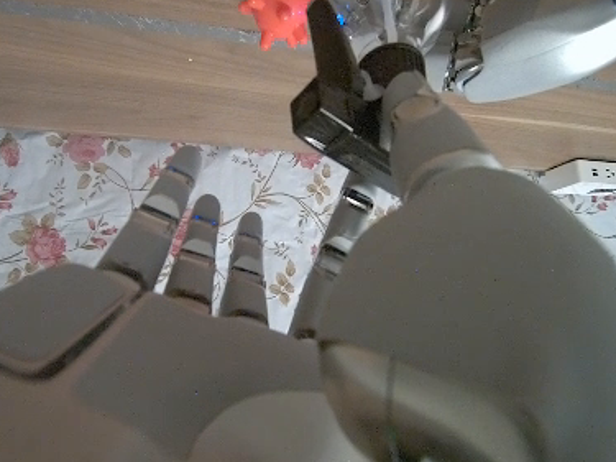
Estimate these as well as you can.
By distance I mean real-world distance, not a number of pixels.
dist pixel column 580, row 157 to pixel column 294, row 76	61.9 centimetres.
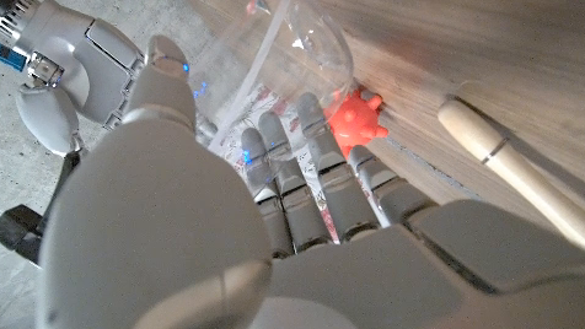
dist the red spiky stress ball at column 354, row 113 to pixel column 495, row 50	13.3 centimetres.
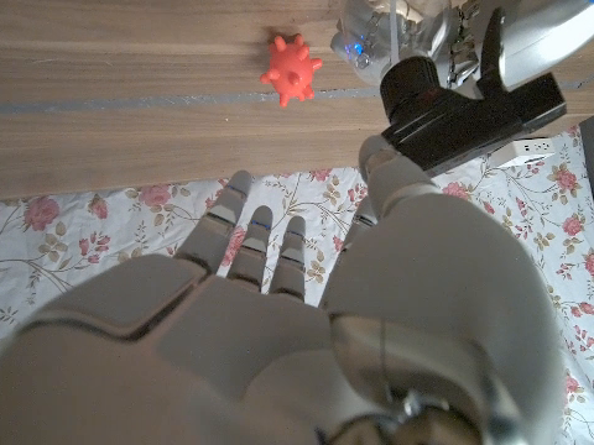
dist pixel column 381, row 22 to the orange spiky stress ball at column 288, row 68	12.2 centimetres.
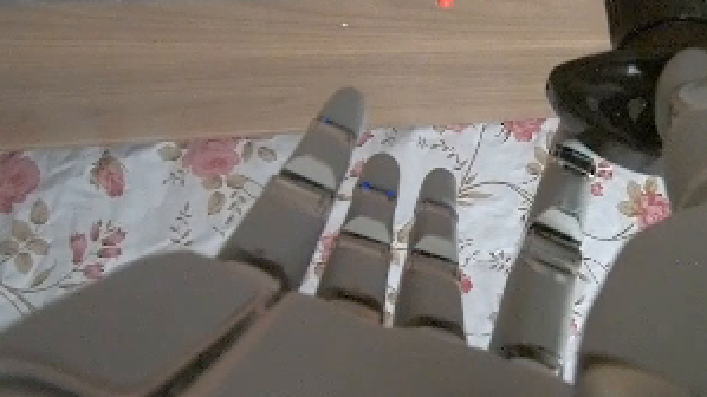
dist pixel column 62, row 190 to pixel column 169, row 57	26.1 centimetres.
